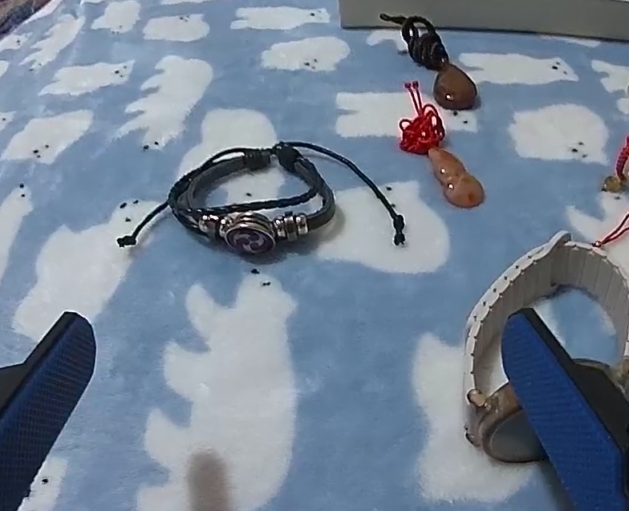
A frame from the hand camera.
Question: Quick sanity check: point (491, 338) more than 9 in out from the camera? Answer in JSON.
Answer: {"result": false}

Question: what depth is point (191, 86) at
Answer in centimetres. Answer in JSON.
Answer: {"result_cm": 28.7}

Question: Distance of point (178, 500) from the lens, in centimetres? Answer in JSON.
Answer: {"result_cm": 13.4}

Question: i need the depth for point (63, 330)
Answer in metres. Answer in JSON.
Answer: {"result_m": 0.099}

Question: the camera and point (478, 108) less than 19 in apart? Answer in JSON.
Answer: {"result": true}

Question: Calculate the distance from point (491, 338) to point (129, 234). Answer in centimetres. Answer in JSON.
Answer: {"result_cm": 15.4}

